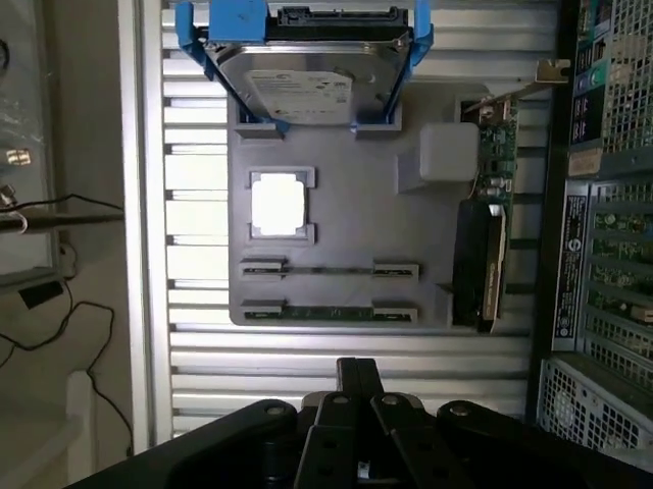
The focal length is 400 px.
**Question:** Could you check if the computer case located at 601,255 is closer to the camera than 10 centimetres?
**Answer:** No

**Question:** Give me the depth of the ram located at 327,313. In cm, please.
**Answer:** About 33.6 centimetres

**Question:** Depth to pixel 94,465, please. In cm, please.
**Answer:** About 127.9 centimetres

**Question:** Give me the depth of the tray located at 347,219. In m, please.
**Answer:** About 0.341 metres

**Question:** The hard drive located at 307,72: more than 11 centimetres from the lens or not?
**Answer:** Yes

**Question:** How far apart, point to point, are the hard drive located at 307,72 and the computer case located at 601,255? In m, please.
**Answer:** About 0.259 metres

